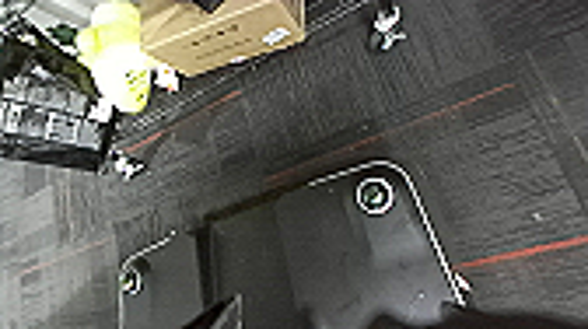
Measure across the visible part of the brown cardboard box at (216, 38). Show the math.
Physical size ≈ 32.8 cm
Edge pixels: (141, 38), (302, 38)
Apparent size = 302 - 141 = 161 px
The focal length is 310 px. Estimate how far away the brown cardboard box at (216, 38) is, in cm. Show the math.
Depth = focal length * physical size / apparent size = 310 * 32.8 / 161 = 63.2 cm
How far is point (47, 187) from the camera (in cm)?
129.6
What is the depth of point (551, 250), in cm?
58.1
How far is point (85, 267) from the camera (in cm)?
113.7
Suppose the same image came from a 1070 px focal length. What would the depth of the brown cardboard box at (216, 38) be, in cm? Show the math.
Depth = focal length * physical size / apparent size = 1070 * 32.8 / 161 = 218.0 cm
